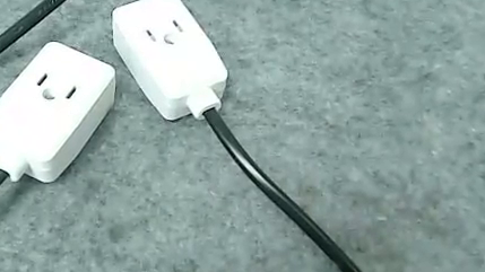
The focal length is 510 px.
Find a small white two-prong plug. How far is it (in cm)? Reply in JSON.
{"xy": [43, 120], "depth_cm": 17.3}
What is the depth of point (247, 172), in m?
0.190
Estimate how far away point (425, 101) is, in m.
0.221
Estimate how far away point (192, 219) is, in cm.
18.5
